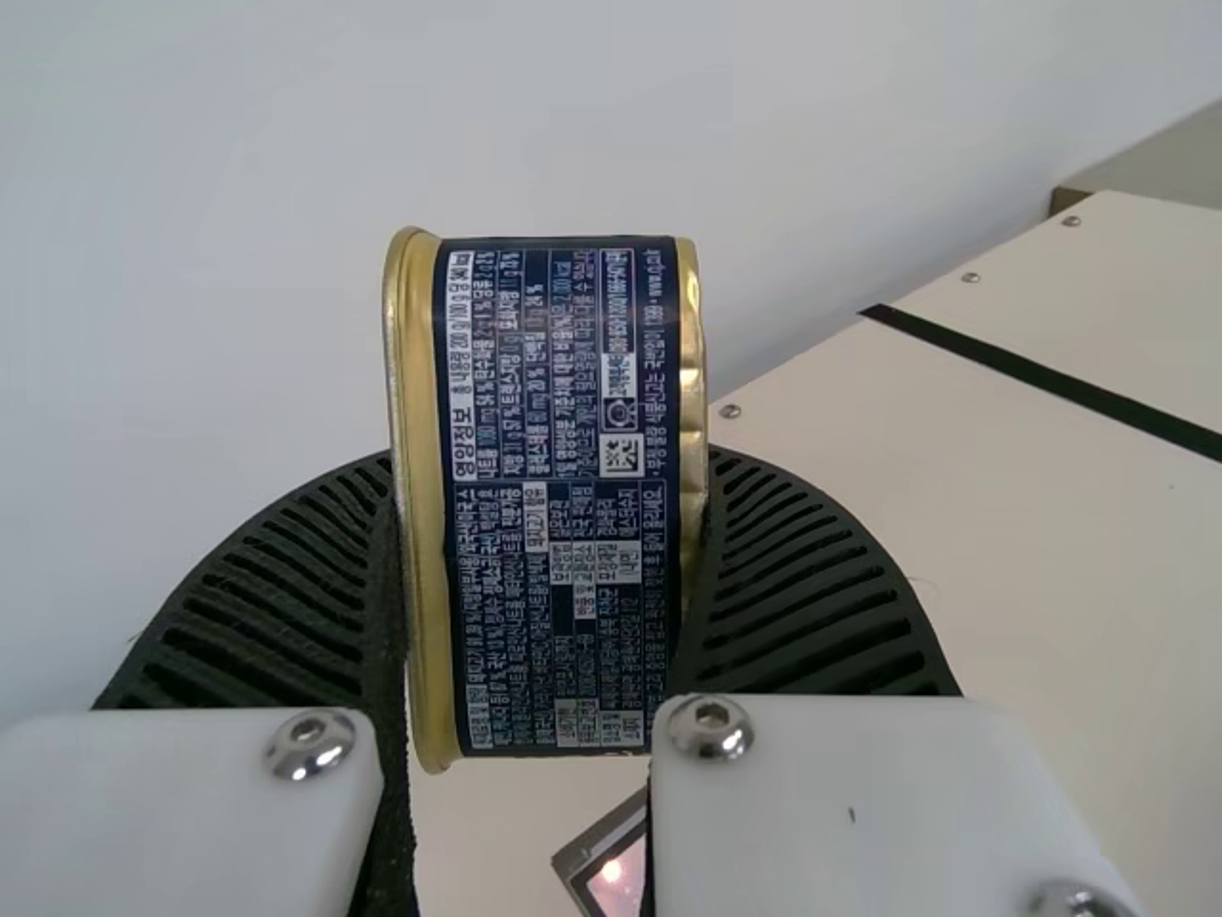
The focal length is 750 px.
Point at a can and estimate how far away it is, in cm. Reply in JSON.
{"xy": [545, 358], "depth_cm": 10.9}
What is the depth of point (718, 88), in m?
0.49
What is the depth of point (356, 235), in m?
0.41
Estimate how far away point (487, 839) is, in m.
0.31
